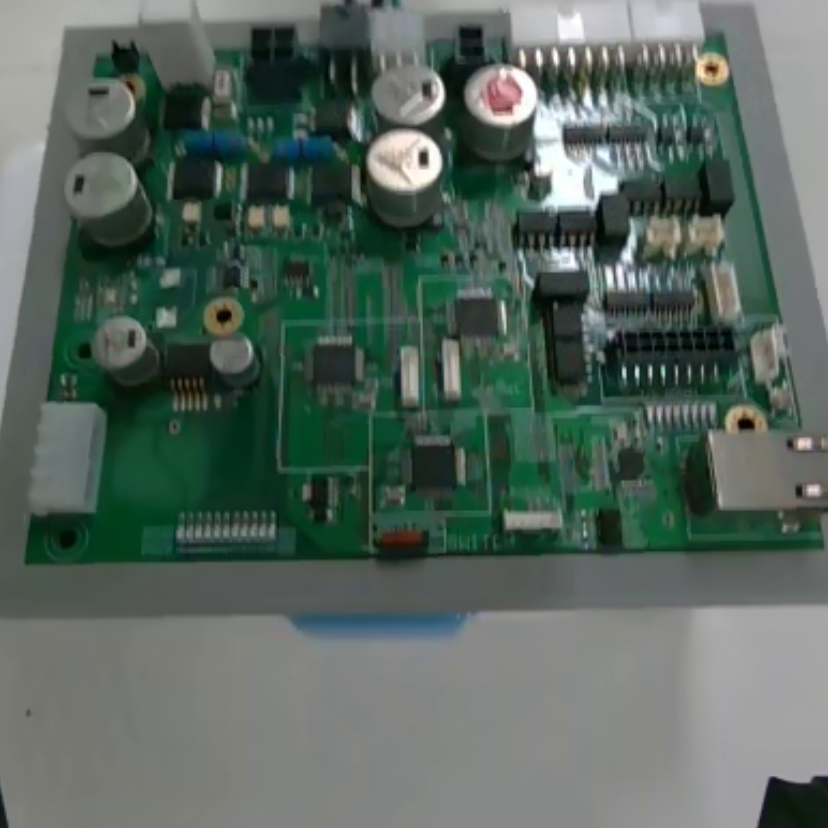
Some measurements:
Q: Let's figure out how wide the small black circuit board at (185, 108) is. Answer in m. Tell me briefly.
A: Looks like 0.011m.
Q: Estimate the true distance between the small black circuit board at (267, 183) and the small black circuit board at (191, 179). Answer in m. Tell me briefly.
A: Estimated: 0.019m.
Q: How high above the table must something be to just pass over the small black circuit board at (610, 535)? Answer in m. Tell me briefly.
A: Its top is 0.144m up.
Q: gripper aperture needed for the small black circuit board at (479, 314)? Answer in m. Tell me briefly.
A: It's about 0.010m across.
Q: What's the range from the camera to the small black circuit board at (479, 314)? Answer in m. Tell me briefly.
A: Estimated at 0.197m.
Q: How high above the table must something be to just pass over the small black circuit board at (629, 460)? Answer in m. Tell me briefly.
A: It reaches 0.144m.
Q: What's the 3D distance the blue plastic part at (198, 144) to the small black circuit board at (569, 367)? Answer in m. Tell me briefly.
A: approx 0.109m
